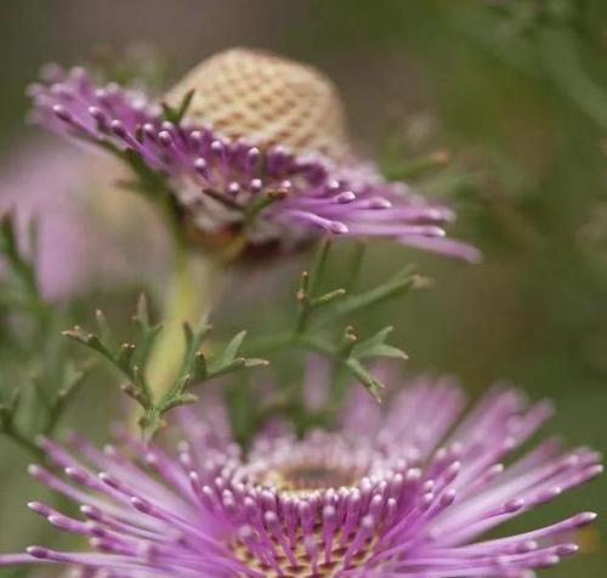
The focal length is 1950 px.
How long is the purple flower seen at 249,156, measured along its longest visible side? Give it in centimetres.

I'd say 4 cm.

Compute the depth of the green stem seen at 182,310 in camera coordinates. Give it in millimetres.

195 mm from the camera.

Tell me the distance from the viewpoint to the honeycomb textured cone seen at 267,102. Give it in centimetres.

It's roughly 19 cm from the lens.

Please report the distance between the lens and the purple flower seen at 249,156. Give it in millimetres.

Around 179 mm.

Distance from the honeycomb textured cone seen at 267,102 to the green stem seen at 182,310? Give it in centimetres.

It's about 2 cm.

